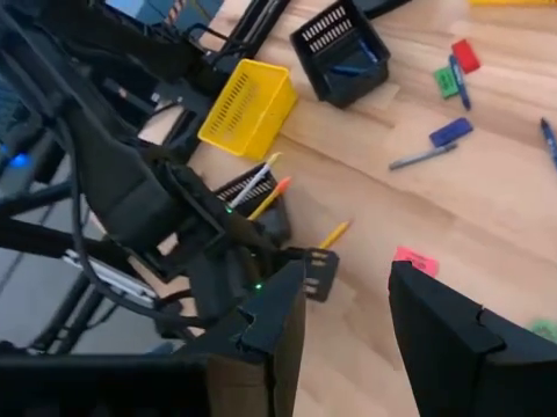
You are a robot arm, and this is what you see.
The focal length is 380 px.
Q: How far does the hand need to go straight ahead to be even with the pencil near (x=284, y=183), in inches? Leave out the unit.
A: 16.6
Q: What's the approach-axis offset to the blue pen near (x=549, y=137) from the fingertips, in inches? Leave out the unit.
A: 12.9
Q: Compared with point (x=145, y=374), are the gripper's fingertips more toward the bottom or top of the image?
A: top
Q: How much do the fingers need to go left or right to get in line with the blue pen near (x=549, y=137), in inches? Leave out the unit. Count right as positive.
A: 9.9
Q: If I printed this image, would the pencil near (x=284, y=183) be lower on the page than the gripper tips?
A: no
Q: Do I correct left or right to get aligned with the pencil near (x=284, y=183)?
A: left
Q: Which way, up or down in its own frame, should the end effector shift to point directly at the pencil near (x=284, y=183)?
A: down
